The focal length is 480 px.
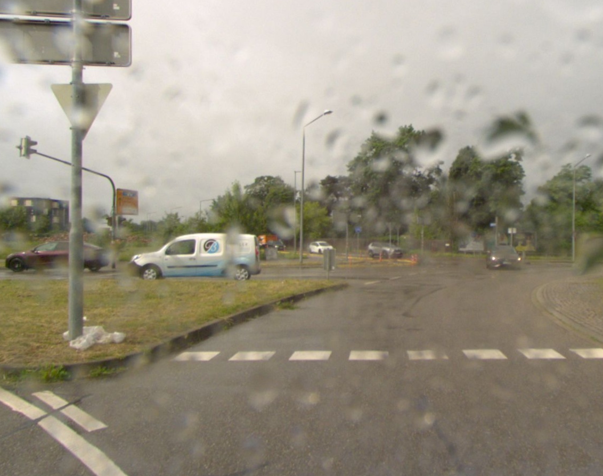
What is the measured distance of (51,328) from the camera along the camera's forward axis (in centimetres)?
873

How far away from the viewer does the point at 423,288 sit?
15808mm

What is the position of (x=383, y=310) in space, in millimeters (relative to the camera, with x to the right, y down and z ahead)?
(1982, 1680, 11076)

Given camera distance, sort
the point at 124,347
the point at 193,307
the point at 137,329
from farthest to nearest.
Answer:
the point at 193,307, the point at 137,329, the point at 124,347

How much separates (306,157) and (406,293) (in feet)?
70.5

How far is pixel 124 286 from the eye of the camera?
15.5 meters

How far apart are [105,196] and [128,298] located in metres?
20.0

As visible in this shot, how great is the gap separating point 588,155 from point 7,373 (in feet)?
157

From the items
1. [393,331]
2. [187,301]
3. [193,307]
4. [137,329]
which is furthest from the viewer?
[187,301]

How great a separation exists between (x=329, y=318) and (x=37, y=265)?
863 inches

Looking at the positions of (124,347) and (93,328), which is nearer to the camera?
(124,347)

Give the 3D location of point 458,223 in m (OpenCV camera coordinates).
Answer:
(19.79, -1.80, 57.30)

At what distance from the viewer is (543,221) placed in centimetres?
6038

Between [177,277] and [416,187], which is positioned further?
[416,187]

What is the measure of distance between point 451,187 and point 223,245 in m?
49.5

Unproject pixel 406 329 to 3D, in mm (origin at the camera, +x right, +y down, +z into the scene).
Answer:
(1963, 1653, 8590)

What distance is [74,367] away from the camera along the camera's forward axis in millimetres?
6264

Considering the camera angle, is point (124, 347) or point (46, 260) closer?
point (124, 347)

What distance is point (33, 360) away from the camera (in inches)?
262

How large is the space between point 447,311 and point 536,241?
2243 inches

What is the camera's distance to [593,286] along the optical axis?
1426 centimetres

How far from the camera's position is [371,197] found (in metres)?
75.6

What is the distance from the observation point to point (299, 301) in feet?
41.8
